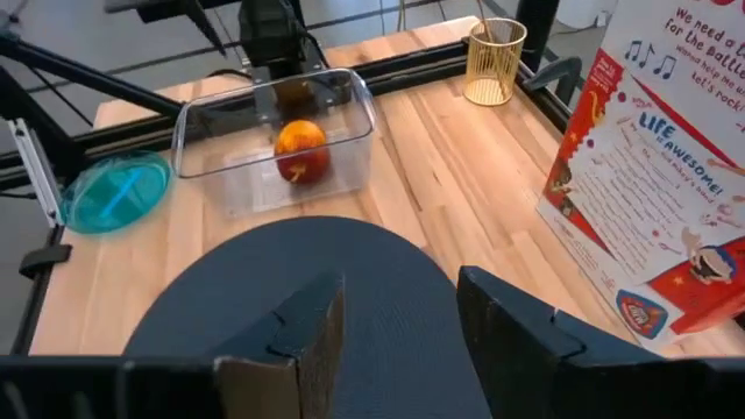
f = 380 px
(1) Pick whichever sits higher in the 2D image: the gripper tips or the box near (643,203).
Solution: the box near (643,203)
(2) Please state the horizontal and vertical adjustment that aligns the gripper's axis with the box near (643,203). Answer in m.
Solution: right by 0.220; down by 0.048
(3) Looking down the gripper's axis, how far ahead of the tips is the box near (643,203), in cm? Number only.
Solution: 20.2
